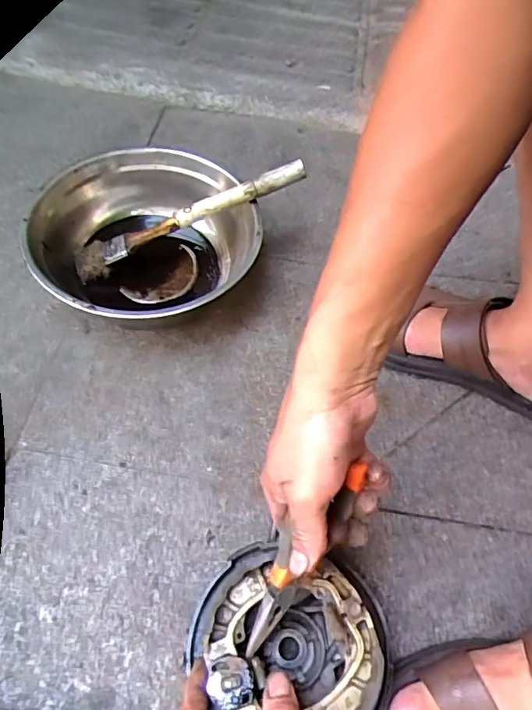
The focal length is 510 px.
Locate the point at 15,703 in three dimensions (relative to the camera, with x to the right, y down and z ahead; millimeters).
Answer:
(-189, 264, 384)

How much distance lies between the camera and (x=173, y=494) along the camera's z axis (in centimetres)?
47.8

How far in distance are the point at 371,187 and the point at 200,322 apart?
33.1cm

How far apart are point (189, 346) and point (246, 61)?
56.2 centimetres

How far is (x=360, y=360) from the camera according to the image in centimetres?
30.2

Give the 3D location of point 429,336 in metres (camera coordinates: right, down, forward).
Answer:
(0.167, -0.019, 0.520)

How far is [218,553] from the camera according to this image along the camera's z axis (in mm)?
452

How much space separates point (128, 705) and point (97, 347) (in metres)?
0.333

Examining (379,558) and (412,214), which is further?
(379,558)

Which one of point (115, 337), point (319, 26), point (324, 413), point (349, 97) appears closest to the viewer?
point (324, 413)

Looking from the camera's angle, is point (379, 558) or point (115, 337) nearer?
point (379, 558)

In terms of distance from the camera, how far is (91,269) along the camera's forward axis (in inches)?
22.64

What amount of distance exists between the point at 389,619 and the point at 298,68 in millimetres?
810

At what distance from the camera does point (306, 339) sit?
0.989ft

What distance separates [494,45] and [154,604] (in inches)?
17.75

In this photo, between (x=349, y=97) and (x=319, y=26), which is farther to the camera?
(x=319, y=26)

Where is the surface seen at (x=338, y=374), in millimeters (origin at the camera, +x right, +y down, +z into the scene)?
(43, 12, 299)

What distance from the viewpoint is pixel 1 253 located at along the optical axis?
59.7 cm

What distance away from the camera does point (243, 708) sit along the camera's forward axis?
0.343m

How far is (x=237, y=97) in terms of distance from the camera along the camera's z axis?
2.505 ft

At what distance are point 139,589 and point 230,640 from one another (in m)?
0.106

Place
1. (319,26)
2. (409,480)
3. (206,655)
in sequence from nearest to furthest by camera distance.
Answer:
(206,655), (409,480), (319,26)

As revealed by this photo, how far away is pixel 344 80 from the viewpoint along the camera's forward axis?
0.842m
